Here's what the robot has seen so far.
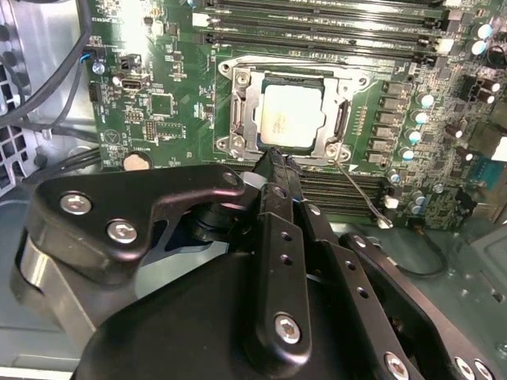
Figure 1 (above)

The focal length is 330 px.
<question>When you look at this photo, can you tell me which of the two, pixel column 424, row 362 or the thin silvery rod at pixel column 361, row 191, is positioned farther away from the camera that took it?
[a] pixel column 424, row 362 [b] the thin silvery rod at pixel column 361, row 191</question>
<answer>b</answer>
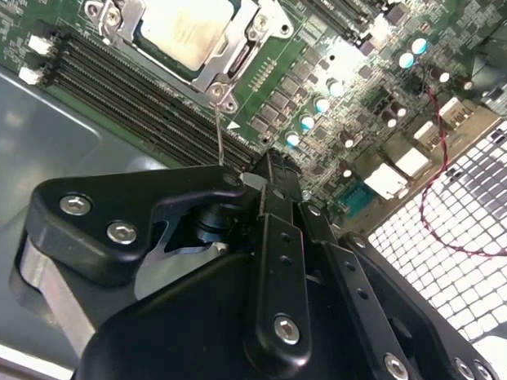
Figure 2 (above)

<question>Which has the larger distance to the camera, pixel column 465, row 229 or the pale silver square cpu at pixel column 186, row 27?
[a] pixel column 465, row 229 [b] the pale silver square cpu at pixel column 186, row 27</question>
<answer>b</answer>
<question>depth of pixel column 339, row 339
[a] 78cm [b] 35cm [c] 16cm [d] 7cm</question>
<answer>d</answer>
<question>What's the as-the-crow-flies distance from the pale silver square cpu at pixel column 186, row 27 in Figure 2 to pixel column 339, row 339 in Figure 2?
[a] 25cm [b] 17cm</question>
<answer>b</answer>
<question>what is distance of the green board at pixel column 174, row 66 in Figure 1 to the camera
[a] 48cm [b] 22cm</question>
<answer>b</answer>
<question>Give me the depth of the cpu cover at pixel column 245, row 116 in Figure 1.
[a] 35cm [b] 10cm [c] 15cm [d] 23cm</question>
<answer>d</answer>
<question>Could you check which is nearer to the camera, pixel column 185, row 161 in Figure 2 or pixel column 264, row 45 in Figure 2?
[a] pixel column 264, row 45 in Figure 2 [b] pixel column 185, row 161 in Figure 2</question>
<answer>a</answer>
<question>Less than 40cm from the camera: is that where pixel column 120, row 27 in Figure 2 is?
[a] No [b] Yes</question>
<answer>b</answer>
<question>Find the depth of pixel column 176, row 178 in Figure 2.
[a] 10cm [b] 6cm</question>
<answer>a</answer>
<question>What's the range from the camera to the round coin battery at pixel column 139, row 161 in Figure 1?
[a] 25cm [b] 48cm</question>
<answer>a</answer>
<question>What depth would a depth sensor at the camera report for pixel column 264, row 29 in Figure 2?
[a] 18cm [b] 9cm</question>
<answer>a</answer>
